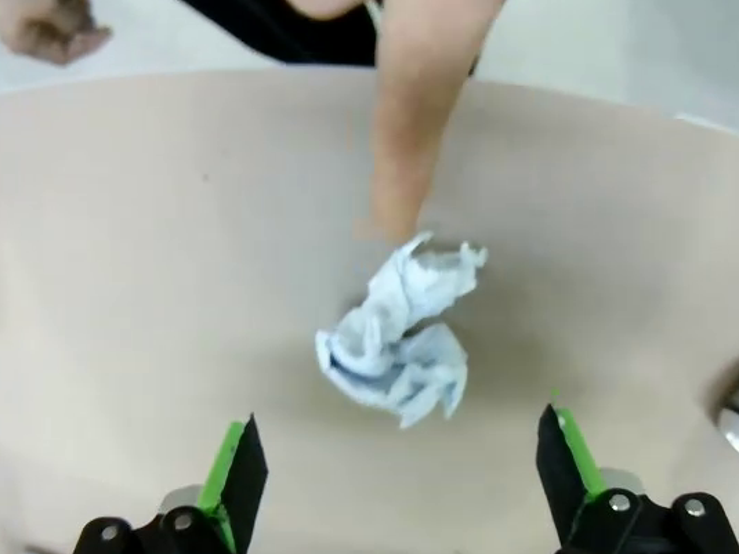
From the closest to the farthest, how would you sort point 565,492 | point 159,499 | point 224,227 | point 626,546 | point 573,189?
point 626,546 < point 565,492 < point 573,189 < point 224,227 < point 159,499

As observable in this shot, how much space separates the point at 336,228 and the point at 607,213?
0.109 metres

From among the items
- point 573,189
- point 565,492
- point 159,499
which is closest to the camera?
point 565,492

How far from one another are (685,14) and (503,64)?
0.512 m

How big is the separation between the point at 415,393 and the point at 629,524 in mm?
94

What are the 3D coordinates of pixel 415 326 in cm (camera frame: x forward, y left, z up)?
(19.8, -1.8, -1.9)

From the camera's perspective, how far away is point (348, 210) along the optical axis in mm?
201

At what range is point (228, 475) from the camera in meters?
0.110

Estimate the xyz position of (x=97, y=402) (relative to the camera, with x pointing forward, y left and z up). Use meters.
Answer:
(0.227, 0.139, -0.063)

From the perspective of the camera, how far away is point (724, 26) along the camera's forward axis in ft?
3.016

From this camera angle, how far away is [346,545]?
0.218 metres

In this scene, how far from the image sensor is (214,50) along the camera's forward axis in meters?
1.075

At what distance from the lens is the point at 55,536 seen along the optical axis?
0.806ft

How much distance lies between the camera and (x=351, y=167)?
0.199 metres

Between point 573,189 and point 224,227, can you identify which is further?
point 224,227

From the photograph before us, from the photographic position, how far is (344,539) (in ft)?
0.714

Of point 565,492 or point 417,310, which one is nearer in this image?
point 565,492

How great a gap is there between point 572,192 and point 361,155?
0.085 m

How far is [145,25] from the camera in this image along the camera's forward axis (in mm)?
1090

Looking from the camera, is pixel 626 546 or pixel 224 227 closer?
pixel 626 546

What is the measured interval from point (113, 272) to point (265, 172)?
88mm

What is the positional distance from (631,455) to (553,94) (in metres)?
0.158

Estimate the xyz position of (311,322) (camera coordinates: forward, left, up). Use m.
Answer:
(0.208, 0.024, -0.019)
